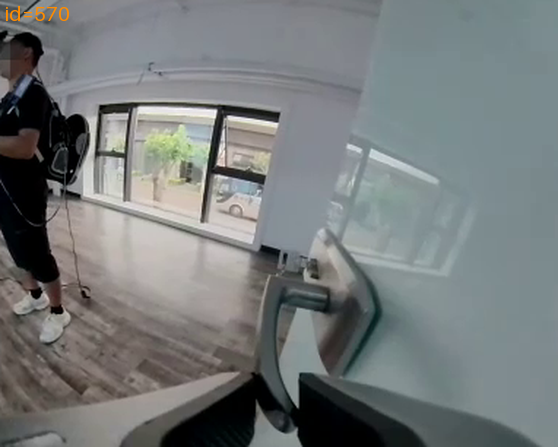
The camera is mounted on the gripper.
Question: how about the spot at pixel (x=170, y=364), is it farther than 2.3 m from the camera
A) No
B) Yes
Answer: A)

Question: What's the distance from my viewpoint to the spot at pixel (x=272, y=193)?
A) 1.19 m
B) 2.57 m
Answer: B)

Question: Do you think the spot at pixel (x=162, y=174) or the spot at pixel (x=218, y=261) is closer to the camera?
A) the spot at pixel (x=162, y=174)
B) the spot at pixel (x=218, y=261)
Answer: B)

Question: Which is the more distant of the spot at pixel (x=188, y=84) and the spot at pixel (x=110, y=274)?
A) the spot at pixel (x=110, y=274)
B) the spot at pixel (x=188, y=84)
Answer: B)

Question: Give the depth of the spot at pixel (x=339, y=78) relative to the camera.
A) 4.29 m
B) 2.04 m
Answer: B)

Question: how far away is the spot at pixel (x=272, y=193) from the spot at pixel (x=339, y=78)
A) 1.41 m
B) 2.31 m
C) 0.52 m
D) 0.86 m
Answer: A)

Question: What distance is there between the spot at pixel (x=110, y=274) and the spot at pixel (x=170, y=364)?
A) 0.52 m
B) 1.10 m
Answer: B)

